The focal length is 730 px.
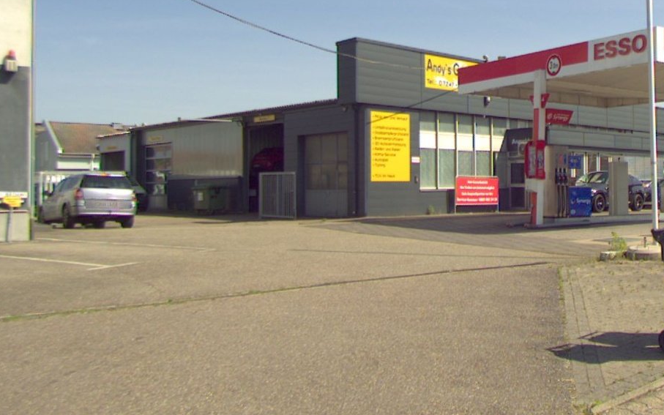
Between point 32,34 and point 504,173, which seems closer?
point 32,34

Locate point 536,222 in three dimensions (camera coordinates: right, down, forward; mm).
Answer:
(5598, 414, 19357)

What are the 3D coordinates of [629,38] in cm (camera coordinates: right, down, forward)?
(728, -399, 1676)

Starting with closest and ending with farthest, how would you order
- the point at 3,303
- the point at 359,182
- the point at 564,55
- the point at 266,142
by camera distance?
the point at 3,303
the point at 564,55
the point at 359,182
the point at 266,142

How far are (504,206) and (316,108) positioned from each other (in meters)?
8.93

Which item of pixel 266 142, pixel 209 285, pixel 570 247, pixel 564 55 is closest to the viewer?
pixel 209 285

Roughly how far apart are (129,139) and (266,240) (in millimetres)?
27887

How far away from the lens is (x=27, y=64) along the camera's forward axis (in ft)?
52.3

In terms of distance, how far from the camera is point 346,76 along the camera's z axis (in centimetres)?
2577

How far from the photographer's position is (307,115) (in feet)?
93.4

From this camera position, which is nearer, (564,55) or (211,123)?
(564,55)

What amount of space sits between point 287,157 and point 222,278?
19849 mm

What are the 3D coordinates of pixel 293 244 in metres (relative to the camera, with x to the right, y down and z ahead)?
(-0.72, 0.69, 15.05)

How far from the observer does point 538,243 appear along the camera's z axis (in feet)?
47.4

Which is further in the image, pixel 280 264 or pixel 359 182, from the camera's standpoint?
pixel 359 182

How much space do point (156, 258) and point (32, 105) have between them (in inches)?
217

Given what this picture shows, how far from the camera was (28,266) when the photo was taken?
11912 millimetres

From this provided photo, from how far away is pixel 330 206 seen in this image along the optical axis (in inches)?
1105

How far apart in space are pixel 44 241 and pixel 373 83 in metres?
13.0

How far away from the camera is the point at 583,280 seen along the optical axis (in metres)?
8.71

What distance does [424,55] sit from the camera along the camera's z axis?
2718 centimetres

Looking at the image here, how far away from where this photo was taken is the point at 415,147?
27.1 metres

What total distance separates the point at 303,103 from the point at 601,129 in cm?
1342
